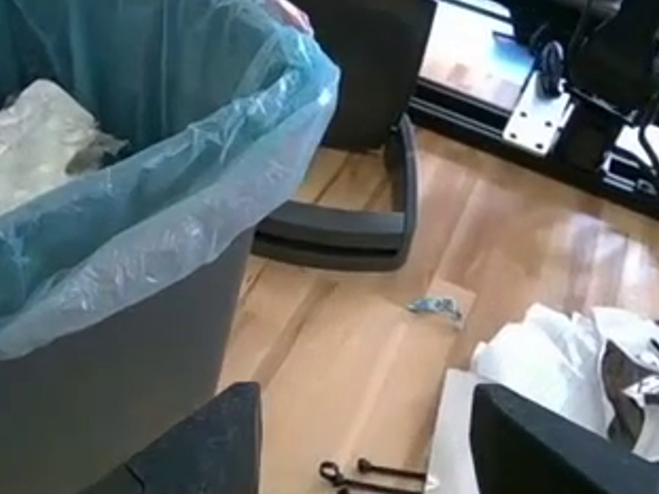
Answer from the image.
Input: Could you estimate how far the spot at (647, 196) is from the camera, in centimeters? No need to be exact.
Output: 71 centimeters
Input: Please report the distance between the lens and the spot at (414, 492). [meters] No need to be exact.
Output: 0.43 meters
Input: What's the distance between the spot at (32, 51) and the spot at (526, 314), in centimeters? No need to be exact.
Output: 42 centimeters
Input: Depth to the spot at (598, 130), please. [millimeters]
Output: 709 millimeters
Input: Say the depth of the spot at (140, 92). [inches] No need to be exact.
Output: 12 inches
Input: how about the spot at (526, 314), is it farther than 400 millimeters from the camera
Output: Yes
